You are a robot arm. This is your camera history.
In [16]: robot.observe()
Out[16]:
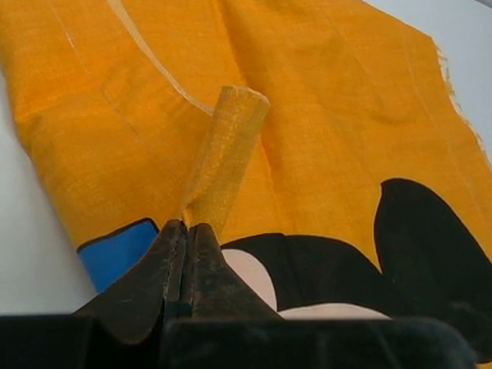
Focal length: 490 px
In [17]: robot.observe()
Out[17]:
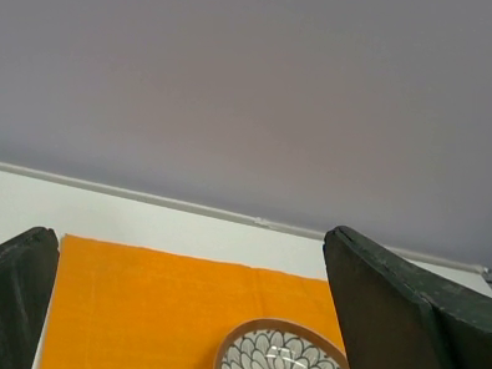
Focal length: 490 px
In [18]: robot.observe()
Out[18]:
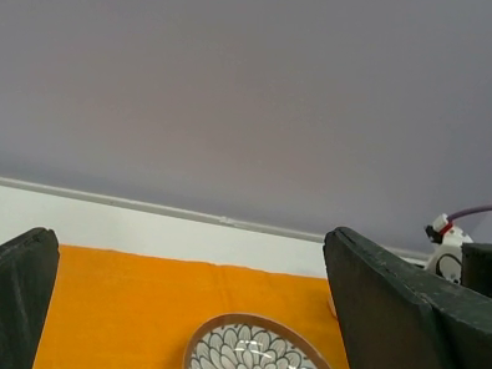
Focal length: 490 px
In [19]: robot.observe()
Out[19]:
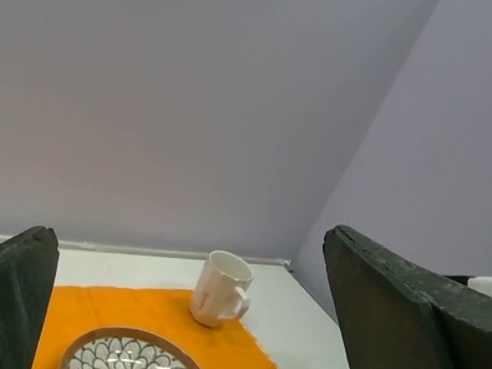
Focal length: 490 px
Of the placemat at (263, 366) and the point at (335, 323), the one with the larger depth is the point at (335, 323).
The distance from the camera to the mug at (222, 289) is 79 centimetres.
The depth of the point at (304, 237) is 124 centimetres.
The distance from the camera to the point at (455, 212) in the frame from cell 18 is 104 centimetres.
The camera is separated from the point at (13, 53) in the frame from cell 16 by 29 centimetres.
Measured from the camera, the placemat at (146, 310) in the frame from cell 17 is 60 centimetres away.
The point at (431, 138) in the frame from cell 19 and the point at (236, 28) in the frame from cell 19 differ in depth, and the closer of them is the point at (236, 28) in the frame from cell 19.
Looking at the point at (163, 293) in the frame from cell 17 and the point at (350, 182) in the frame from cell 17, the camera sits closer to the point at (163, 293) in the frame from cell 17.
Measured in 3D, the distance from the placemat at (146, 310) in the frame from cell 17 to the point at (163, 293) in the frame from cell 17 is 4 centimetres.
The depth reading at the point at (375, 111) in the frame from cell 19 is 112 centimetres.
